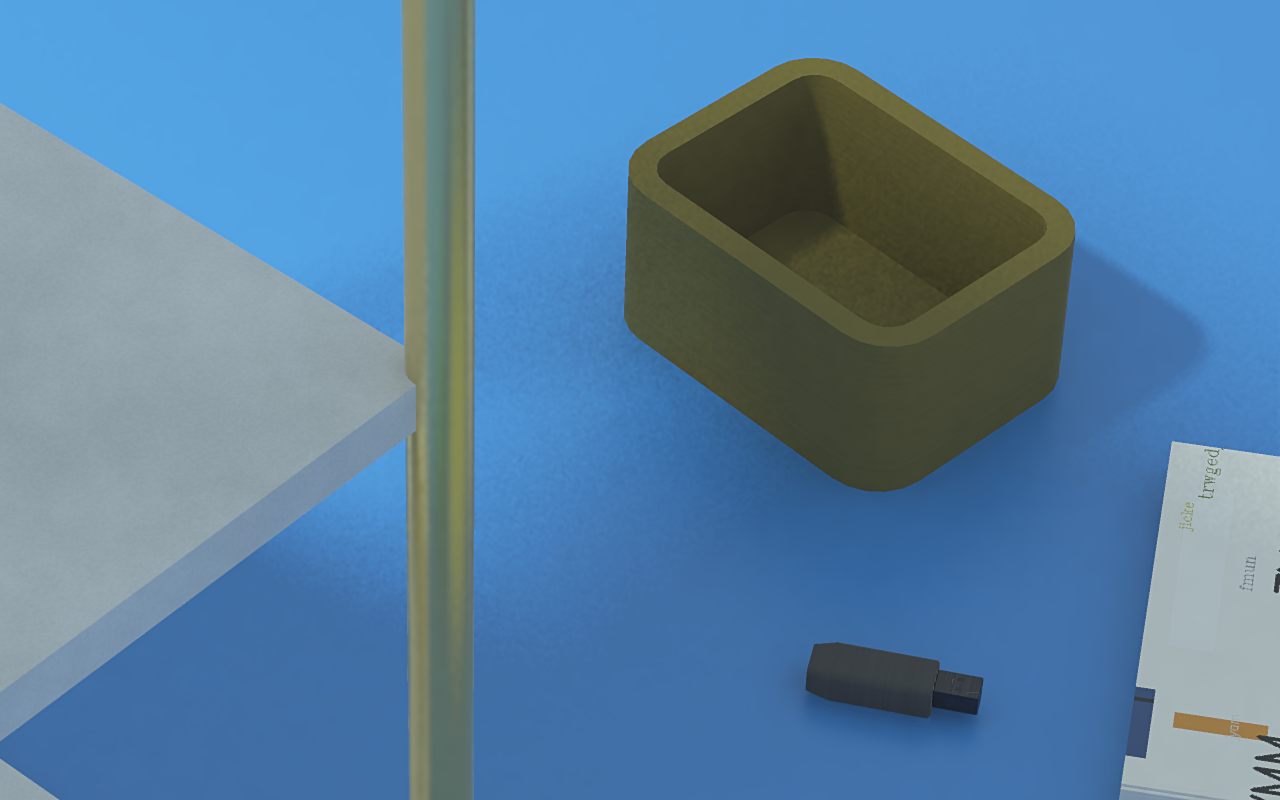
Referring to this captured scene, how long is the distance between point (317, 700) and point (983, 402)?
0.208 m

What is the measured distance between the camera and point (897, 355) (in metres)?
1.242

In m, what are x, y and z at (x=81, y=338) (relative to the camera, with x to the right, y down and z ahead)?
(-0.115, -0.013, 0.959)

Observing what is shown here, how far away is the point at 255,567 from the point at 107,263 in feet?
0.921

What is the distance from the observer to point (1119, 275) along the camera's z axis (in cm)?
134.6

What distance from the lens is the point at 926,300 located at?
1331 mm

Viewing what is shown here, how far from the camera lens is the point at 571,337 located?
4.330 feet

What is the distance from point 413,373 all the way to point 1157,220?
1.519 feet

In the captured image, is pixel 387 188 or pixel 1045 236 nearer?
pixel 1045 236

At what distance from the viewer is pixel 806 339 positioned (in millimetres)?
1258

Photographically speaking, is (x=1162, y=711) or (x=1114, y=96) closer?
(x=1162, y=711)

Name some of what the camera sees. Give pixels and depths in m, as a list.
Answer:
- bin [864,244]: 1.349 m

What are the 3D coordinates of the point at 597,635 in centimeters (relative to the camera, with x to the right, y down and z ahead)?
(-1.1, 6.3, 123.2)

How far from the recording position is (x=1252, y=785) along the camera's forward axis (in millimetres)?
1181

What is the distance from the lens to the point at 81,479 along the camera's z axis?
928mm

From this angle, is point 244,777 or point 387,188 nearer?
point 244,777

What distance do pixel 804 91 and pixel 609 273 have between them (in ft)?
0.253

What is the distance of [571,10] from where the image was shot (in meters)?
1.433
